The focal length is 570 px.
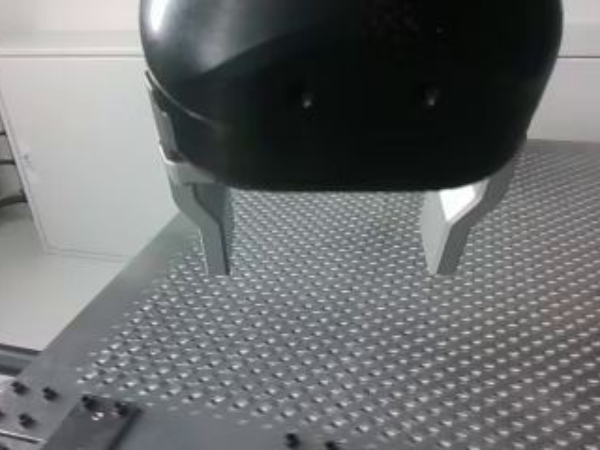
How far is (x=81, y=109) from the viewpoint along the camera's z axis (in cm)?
169.4

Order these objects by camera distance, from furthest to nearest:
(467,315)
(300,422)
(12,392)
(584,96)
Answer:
(584,96) > (467,315) > (12,392) > (300,422)

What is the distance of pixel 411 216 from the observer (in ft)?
2.375

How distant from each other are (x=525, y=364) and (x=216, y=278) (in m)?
0.317

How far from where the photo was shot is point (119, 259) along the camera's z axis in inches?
77.43

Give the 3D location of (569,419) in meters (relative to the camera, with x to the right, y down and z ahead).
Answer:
(0.202, 0.146, 0.432)

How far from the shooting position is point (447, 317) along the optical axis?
54.2 centimetres

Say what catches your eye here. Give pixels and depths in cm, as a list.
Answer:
- bench [407, 357]: 49.7 cm

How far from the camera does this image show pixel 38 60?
5.405 feet

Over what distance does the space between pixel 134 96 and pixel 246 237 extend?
1.082m

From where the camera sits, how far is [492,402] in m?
0.451

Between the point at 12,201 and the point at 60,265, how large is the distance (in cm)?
39.8

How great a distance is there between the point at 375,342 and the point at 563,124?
3.343ft

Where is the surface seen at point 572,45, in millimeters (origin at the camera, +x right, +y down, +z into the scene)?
(593, -389, 1272)

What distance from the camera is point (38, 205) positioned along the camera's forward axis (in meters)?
1.957

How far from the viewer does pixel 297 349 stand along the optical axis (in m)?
0.510

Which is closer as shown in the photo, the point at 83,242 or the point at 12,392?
the point at 12,392

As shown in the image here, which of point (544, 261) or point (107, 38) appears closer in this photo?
point (544, 261)
